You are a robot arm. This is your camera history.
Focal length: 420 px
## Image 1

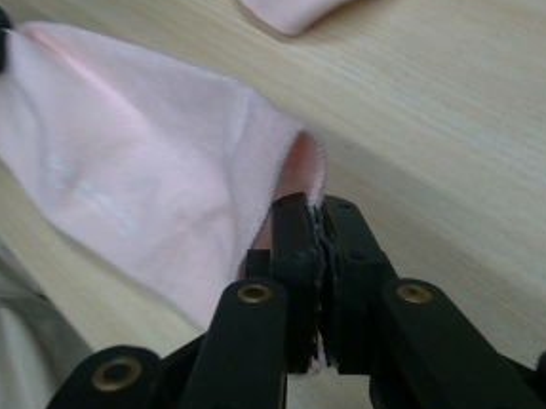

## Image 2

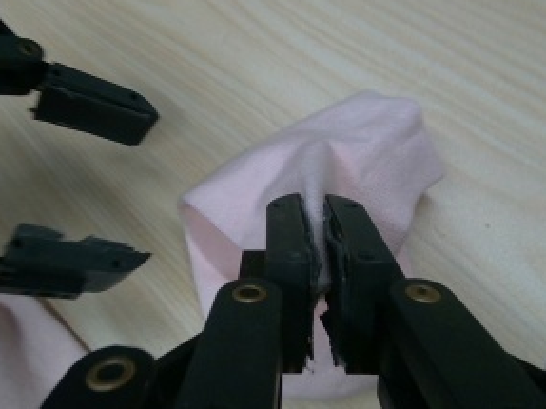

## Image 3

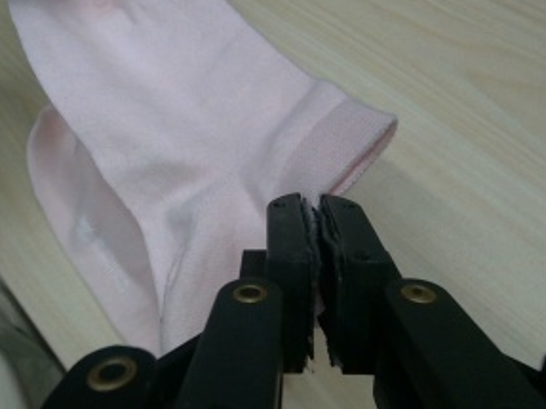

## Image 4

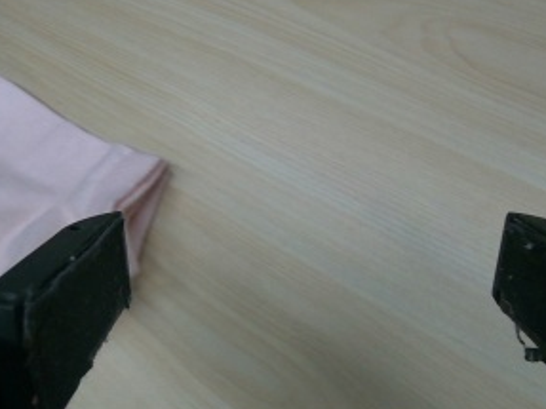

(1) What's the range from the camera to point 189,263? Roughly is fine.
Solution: about 180 millimetres
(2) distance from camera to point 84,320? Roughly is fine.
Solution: about 73 millimetres
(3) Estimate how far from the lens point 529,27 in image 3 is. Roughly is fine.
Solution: about 221 millimetres
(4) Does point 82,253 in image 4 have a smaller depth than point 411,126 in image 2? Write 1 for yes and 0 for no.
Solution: 1
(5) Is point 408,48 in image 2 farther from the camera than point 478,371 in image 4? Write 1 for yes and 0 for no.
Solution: 1
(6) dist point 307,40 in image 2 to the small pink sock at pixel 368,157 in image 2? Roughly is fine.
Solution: about 101 millimetres
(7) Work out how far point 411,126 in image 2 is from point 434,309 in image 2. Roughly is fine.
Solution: about 75 millimetres
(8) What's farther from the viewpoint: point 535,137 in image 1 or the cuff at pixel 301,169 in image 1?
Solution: point 535,137 in image 1
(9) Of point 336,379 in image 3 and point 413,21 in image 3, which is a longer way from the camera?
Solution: point 413,21 in image 3
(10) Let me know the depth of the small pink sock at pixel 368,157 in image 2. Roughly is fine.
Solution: about 114 millimetres
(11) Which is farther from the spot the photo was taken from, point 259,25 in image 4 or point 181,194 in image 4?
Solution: point 259,25 in image 4
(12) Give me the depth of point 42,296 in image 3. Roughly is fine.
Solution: about 203 millimetres
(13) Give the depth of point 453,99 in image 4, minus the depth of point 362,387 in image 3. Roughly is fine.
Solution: 29 millimetres
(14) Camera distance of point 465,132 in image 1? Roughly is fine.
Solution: about 135 millimetres
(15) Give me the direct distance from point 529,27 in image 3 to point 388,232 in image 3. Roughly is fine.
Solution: about 141 millimetres
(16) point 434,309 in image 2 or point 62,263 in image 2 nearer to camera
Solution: point 434,309 in image 2
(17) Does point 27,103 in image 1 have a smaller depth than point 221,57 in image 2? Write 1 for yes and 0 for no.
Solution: 1
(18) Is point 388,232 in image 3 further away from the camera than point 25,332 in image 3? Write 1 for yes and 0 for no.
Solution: 0
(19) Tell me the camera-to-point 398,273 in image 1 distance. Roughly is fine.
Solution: about 130 millimetres
